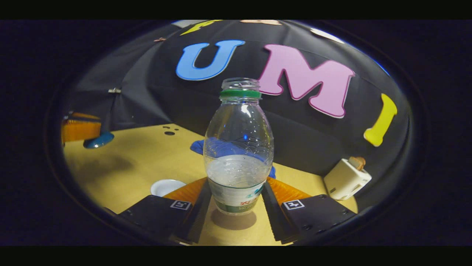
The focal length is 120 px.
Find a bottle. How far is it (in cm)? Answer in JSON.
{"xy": [238, 146], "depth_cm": 9.2}
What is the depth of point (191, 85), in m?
0.59
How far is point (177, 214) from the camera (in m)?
0.06
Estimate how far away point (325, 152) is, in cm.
46.4
